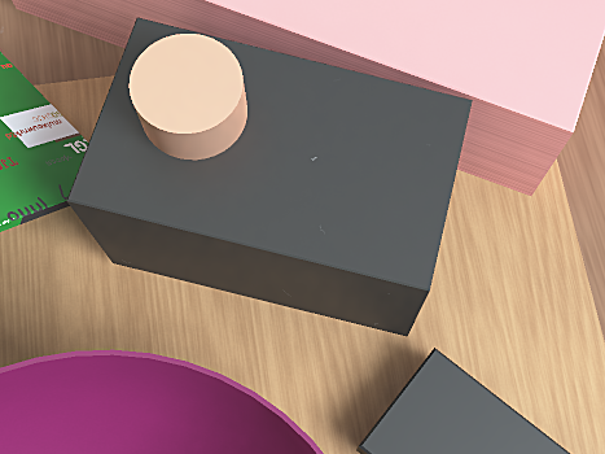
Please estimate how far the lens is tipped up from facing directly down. 19°
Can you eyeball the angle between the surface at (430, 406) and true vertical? 90°
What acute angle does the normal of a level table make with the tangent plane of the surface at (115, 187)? 90°
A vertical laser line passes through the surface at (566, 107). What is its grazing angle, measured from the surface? 90°
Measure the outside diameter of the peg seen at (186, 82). 3 centimetres
